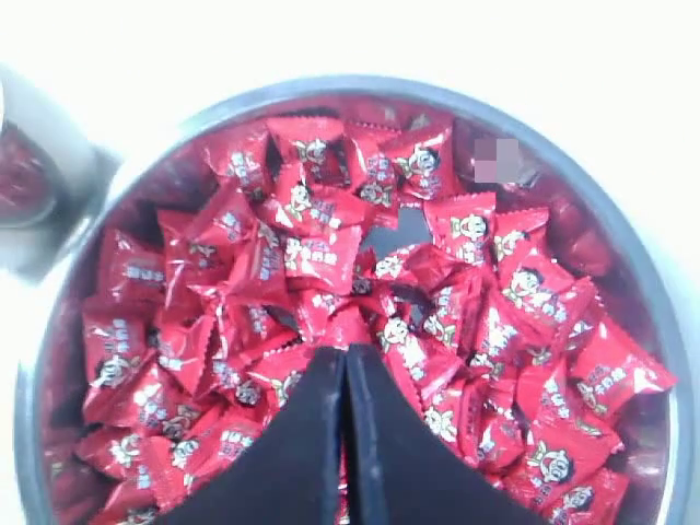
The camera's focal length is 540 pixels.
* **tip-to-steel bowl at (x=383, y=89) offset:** 1 in right, 2 in up and 4 in forward
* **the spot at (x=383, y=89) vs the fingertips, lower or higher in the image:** higher
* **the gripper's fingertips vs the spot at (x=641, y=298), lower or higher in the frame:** lower
